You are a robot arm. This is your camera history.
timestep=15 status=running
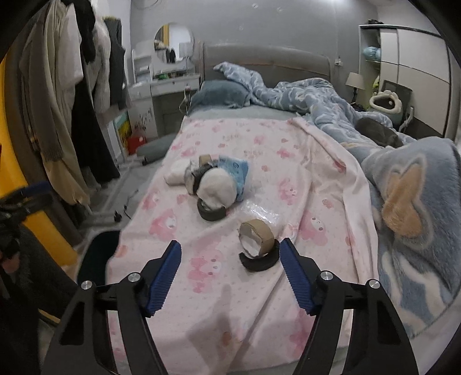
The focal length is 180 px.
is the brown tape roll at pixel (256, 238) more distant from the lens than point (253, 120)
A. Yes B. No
B. No
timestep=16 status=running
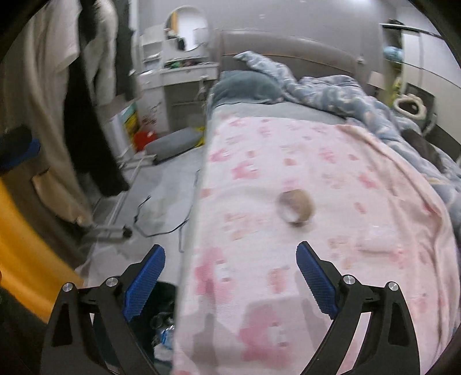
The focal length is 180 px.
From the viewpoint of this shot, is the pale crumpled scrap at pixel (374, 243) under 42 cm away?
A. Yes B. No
A. Yes
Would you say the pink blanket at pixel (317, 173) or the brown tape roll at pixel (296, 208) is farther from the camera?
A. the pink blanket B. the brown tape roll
A. the pink blanket
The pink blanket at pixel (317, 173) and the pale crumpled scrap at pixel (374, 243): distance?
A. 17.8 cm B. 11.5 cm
A. 17.8 cm
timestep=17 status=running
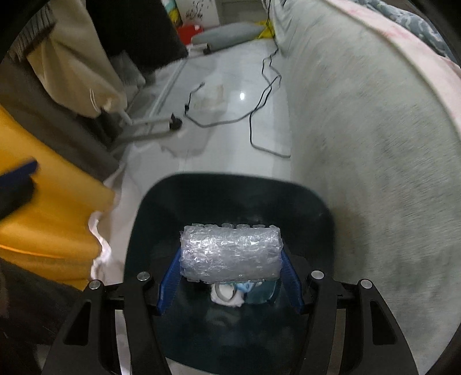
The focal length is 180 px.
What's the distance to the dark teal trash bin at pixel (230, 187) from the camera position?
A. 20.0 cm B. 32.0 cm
A. 20.0 cm
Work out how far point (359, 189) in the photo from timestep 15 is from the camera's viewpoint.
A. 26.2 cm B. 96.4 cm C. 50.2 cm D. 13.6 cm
A. 26.2 cm
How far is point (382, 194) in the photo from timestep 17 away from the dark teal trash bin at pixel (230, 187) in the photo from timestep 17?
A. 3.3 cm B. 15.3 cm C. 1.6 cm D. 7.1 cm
B. 15.3 cm
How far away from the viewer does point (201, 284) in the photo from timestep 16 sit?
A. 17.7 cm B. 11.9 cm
A. 17.7 cm
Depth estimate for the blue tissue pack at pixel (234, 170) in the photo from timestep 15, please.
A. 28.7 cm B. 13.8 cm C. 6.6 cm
A. 28.7 cm
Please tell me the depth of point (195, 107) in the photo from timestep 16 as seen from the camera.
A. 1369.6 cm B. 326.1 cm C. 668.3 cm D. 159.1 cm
D. 159.1 cm
